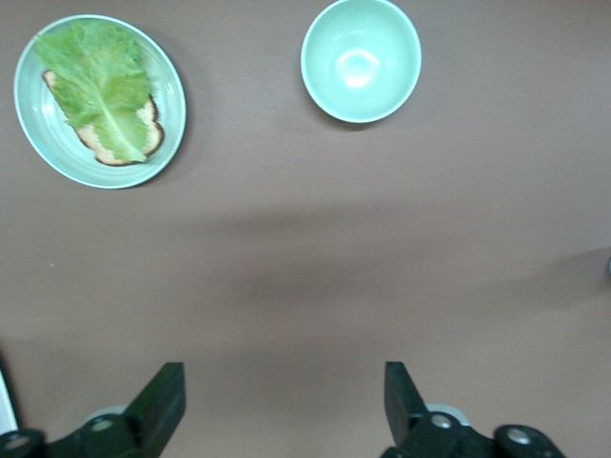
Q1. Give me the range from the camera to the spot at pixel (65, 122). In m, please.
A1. Approx. 0.437 meters.

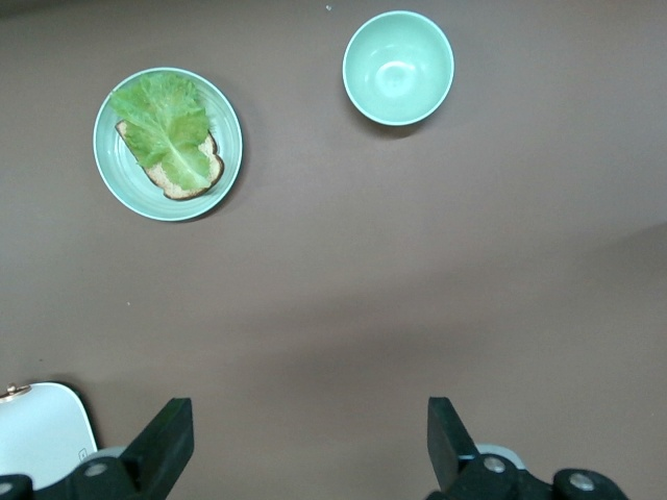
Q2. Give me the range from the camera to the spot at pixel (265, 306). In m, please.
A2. Approx. 0.576 meters.

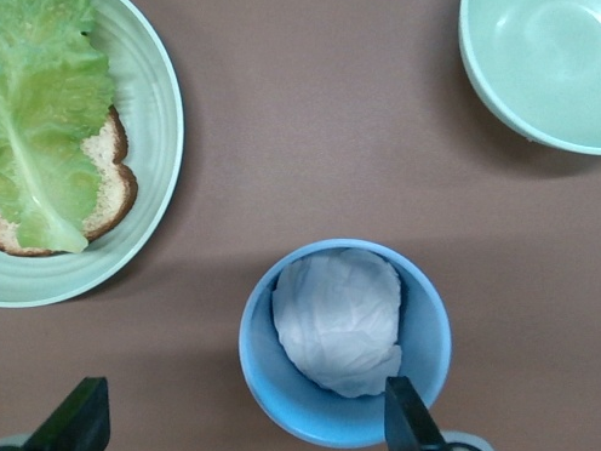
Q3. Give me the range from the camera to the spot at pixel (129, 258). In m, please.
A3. Approx. 0.255 meters.

